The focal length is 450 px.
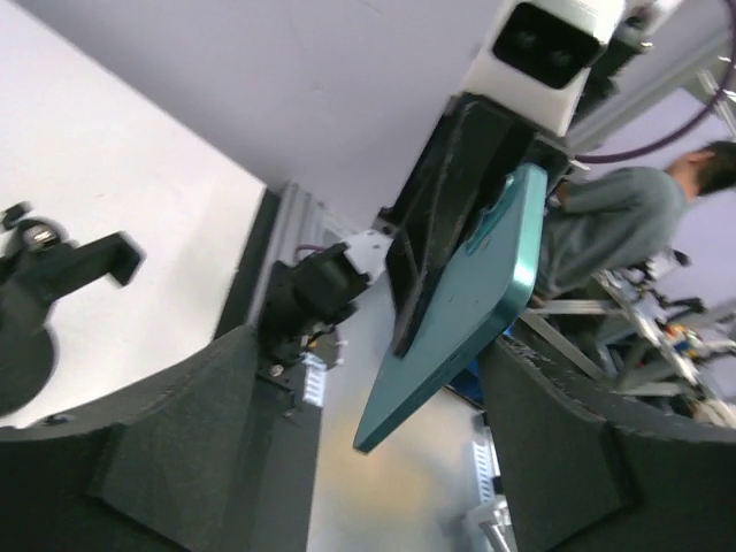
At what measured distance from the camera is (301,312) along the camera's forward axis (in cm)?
56.0

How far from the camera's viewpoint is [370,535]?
0.547 metres

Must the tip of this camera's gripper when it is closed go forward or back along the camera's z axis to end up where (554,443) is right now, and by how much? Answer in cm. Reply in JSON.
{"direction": "back", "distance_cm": 5.8}

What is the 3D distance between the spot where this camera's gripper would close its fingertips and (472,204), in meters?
0.107

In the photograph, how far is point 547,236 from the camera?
193.9 centimetres

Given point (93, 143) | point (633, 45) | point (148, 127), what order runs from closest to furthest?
1. point (633, 45)
2. point (93, 143)
3. point (148, 127)

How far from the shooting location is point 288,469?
511mm

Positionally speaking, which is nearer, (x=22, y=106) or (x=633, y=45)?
(x=633, y=45)

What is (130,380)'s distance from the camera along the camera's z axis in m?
0.441

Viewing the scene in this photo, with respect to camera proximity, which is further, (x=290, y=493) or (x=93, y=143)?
(x=93, y=143)

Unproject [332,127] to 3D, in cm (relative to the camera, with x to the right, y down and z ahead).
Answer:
(-6.3, -26.0, 75.1)

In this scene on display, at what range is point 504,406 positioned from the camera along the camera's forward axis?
126mm

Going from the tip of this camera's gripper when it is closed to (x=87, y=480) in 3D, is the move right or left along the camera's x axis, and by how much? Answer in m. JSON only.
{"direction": "left", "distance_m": 0.039}

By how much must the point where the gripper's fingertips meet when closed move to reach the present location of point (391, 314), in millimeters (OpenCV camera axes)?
(40, 40, 682)

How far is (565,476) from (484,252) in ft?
0.296

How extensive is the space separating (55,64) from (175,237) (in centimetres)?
27.3

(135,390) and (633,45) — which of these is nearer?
(135,390)

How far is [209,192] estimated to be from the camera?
658mm

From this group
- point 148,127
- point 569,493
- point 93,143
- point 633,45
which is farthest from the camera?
point 148,127

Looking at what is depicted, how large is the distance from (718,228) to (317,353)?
2.747 metres

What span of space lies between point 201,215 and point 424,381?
547 millimetres

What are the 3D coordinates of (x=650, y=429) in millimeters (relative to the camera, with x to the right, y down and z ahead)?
(41, 21, 65)

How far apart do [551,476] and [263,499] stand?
449 mm

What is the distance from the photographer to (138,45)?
66.5cm

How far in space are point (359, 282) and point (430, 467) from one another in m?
0.341

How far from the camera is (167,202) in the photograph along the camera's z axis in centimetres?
59.1

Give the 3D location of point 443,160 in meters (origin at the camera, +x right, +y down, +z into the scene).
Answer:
(0.038, -0.064, 0.234)
